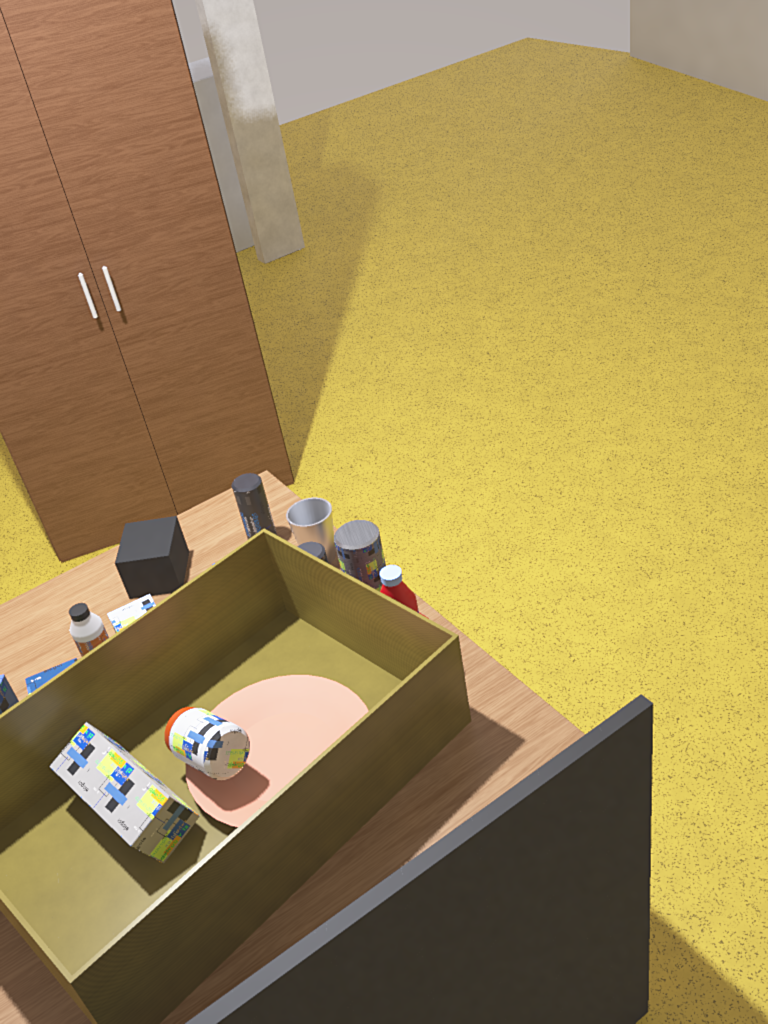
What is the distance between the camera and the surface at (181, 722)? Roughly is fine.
1.4 metres

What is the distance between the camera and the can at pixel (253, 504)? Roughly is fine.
1.7 metres

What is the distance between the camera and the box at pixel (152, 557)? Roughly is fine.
1.7 metres

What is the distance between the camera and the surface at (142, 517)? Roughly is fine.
2.9 metres

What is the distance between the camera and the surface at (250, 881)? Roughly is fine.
1.2 metres

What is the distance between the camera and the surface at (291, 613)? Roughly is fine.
1.6 metres

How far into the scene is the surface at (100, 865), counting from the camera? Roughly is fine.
1.3 metres

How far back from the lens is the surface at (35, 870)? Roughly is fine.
1.3 metres

